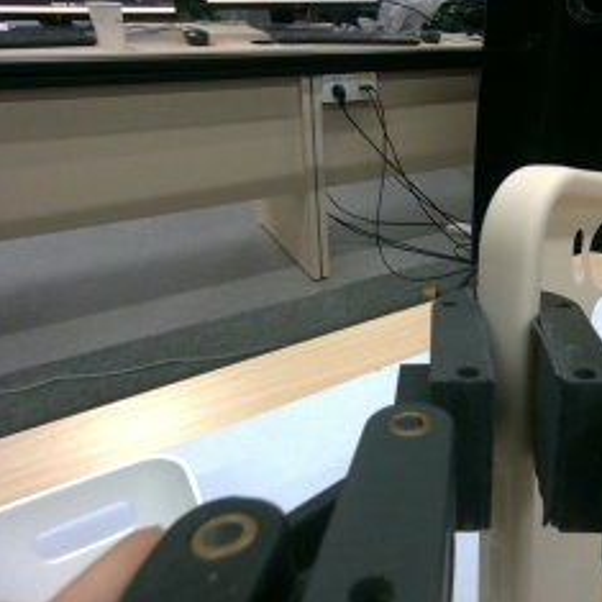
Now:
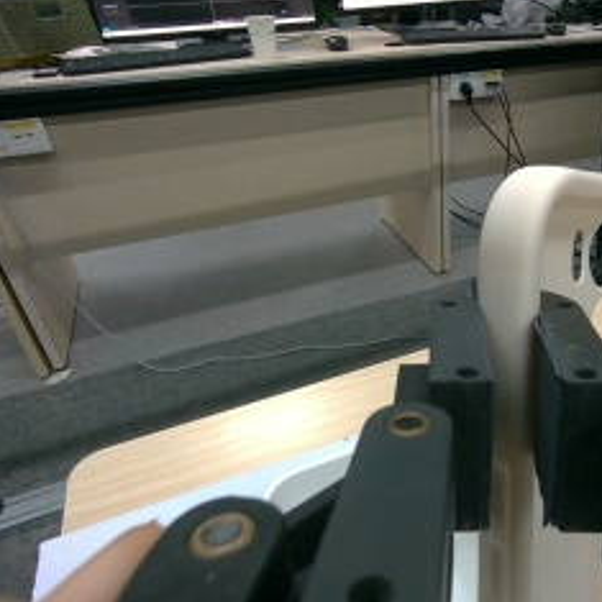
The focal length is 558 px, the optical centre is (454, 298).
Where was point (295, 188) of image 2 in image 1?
[153, 190]
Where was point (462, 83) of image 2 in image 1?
[334, 85]
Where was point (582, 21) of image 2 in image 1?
[457, 31]
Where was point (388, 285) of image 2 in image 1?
[262, 293]
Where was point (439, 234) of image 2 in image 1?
[316, 240]
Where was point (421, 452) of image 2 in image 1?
on the gripper
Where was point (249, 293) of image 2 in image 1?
[105, 303]
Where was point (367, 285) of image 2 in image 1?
[240, 293]
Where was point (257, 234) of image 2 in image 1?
[118, 239]
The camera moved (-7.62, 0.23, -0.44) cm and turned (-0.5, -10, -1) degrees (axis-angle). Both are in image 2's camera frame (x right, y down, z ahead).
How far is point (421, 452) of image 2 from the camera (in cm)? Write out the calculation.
In image 1: it moves with the camera, so can't triangulate
Depth by eye ≈ 6.5 cm
